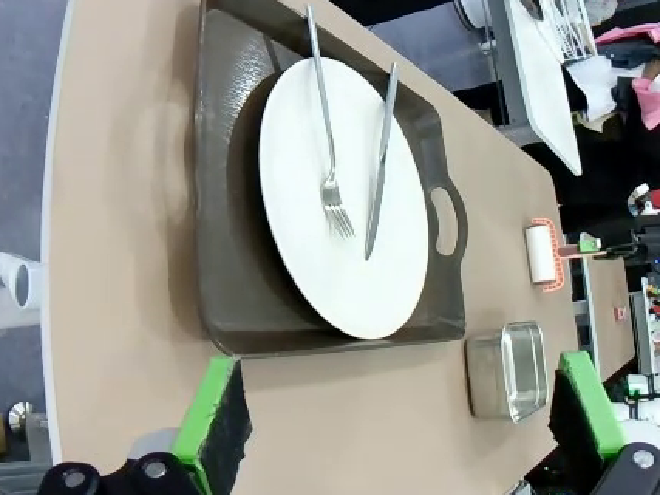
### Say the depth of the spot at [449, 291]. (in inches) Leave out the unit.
25

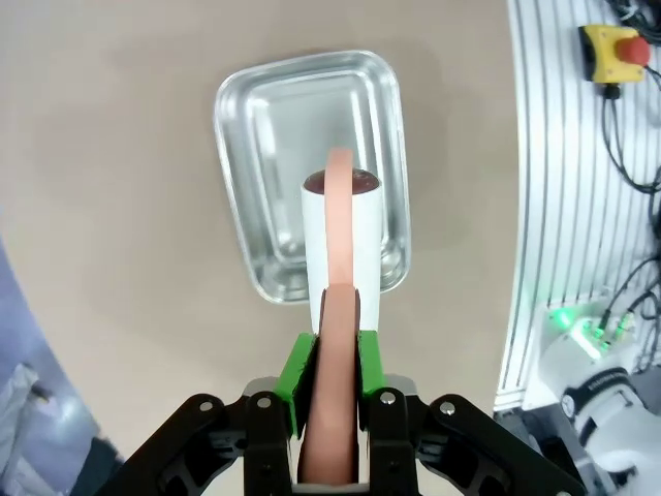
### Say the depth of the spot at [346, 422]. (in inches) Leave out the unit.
4

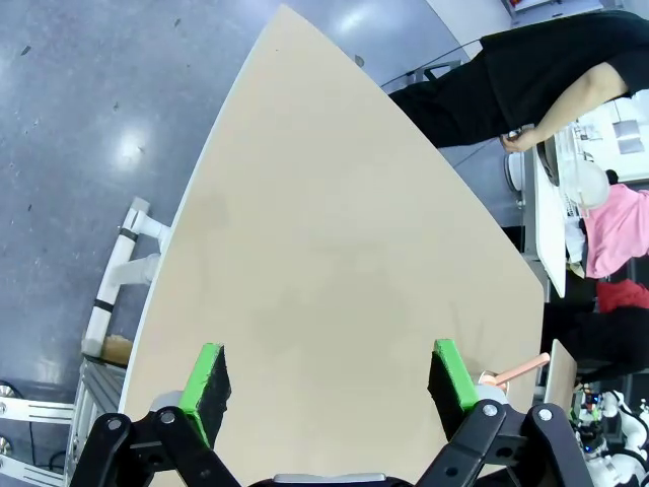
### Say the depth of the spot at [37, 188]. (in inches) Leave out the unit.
32

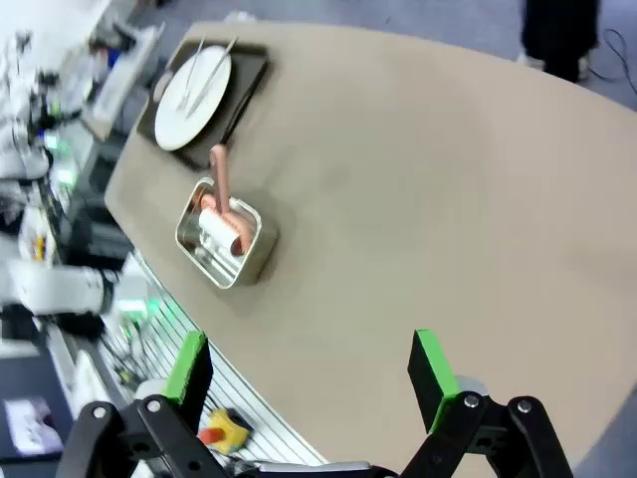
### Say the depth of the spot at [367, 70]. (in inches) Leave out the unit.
20

